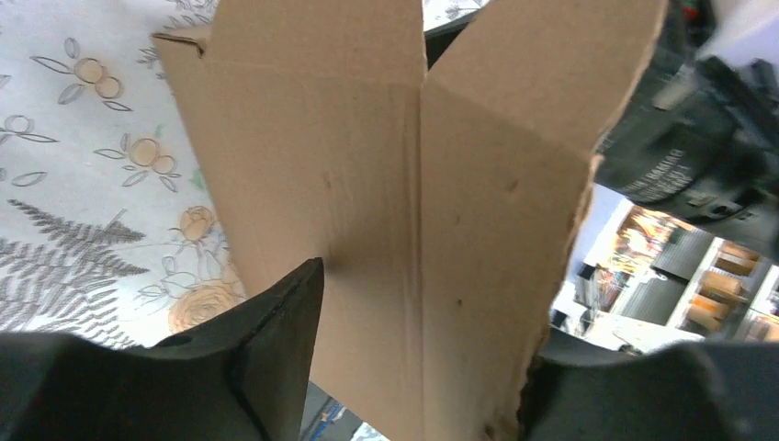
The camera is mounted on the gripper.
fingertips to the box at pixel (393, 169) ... 2.5 inches
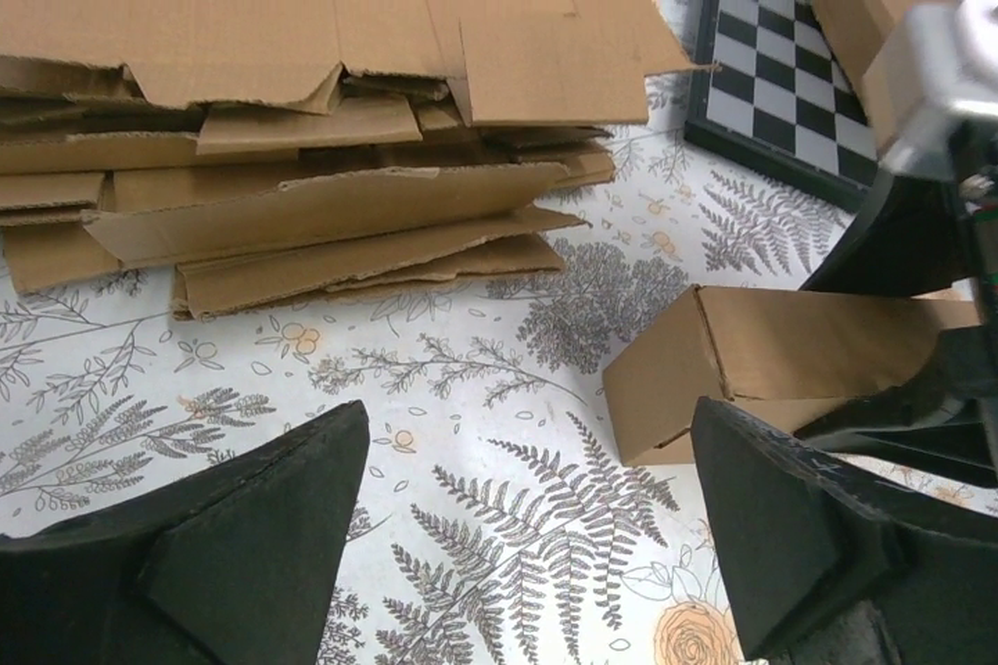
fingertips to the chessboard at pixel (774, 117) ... 15.0 inches
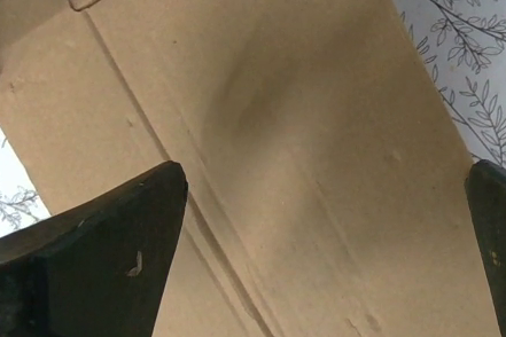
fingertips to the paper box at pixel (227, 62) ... 1.8 inches
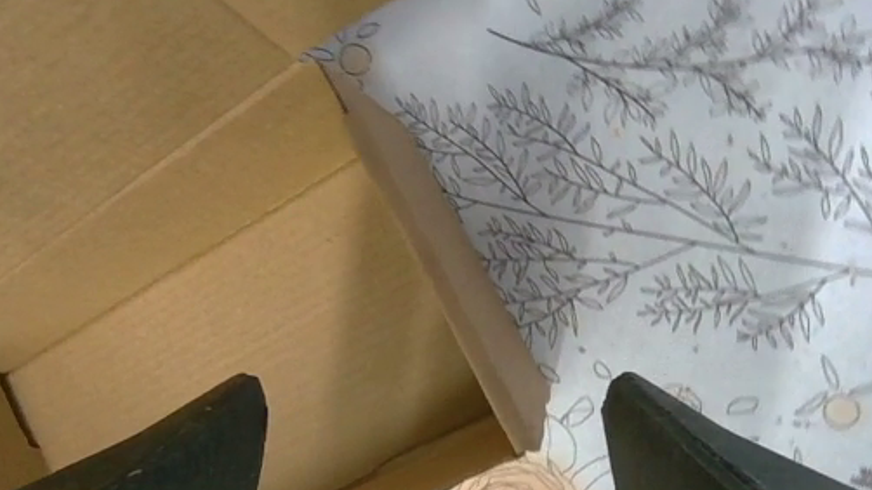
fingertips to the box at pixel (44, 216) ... 4.0 inches
